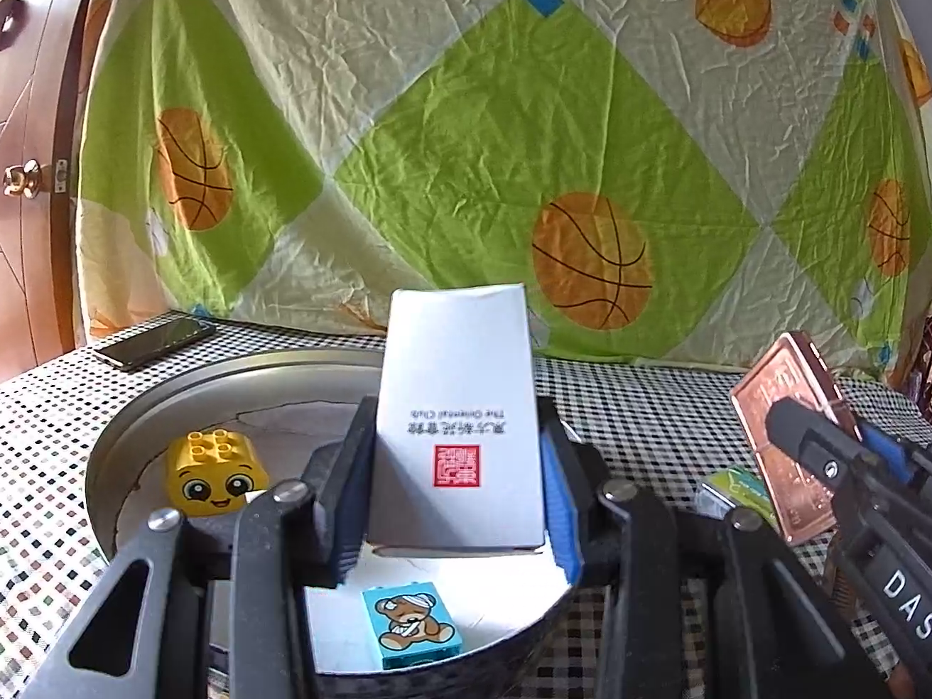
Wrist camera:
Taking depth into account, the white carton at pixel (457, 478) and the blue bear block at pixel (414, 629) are 89 millimeters apart.
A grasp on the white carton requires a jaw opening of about 40 millimeters.
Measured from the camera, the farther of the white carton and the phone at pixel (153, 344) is the phone.
